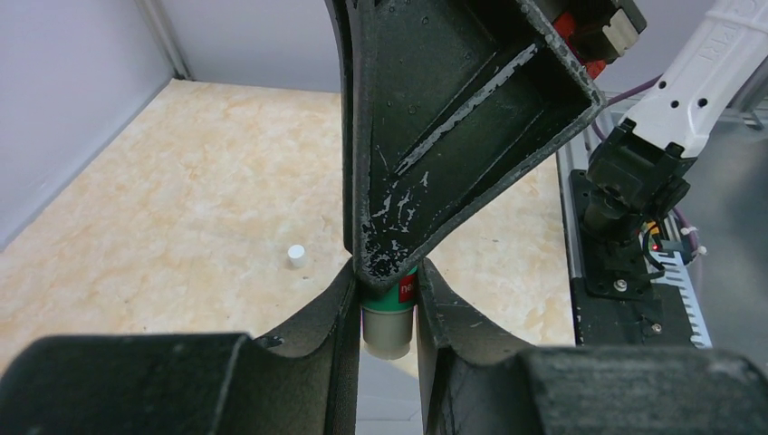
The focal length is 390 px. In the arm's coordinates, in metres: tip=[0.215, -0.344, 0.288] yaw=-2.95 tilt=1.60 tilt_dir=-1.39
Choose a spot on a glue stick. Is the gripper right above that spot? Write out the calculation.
Glue stick: pixel (388, 312)
Where the gripper would land: (390, 268)
Gap right in the picture ≈ 0.001 m
Gap up in the picture ≈ -0.023 m
Picture right, in the arm's axes = (cos(yaw), sin(yaw)) = (cos(-2.95), sin(-2.95)) = (-0.982, -0.190)
Picture up, in the arm's axes = (-sin(yaw), cos(yaw)) = (0.190, -0.982)
Move = gap right × picture right + gap up × picture up = 0.001 × (-0.982, -0.190) + (-0.023) × (0.190, -0.982) = (-0.005, 0.022) m
Goal = tip + move = (0.215, -0.344) + (-0.005, 0.022) = (0.210, -0.322) m
Length of the move = √((-0.005)² + 0.022²) = 0.023 m
Lined up (within 0.02 m)? 0.023 ≥ 0.02, so no
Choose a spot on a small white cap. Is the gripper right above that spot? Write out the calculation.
Small white cap: pixel (297, 254)
Where the gripper would land: (390, 268)
Gap right in the picture ≈ -0.124 m
Gap up in the picture ≈ 0.191 m
Picture right, in the arm's axes = (cos(yaw), sin(yaw)) = (cos(-2.95), sin(-2.95)) = (-0.982, -0.190)
Picture up, in the arm's axes = (-sin(yaw), cos(yaw)) = (0.190, -0.982)
Move = gap right × picture right + gap up × picture up = -0.124 × (-0.982, -0.190) + 0.191 × (0.190, -0.982) = (0.158, -0.164) m
Goal = tip + move = (0.215, -0.344) + (0.158, -0.164) = (0.373, -0.508) m
Length of the move = √(0.158² + (-0.164)²) = 0.228 m
Lined up (within 0.02 m)? 0.228 ≥ 0.02, so no
